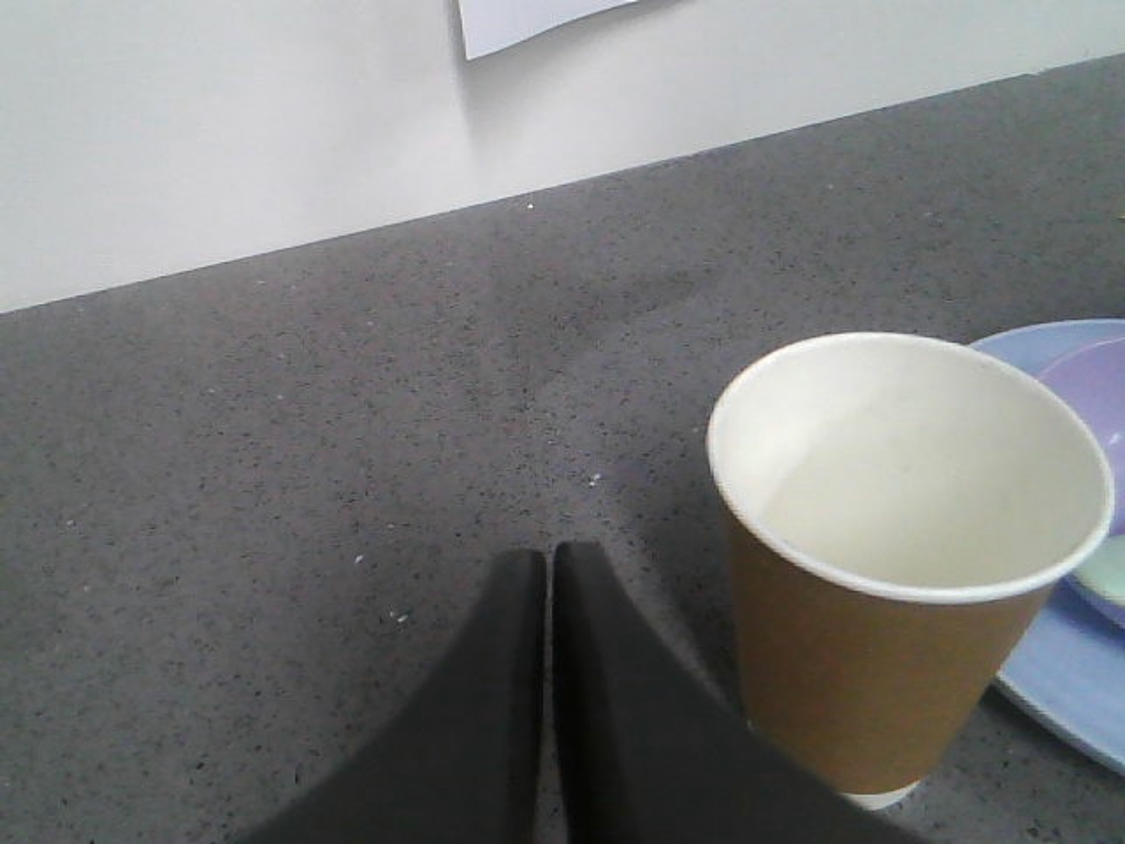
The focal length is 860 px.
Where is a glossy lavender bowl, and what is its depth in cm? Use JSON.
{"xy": [1087, 378], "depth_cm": 33.5}
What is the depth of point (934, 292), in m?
0.454
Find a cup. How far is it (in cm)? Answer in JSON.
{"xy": [911, 487], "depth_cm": 25.0}
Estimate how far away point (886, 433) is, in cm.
24.6
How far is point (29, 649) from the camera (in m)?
0.345
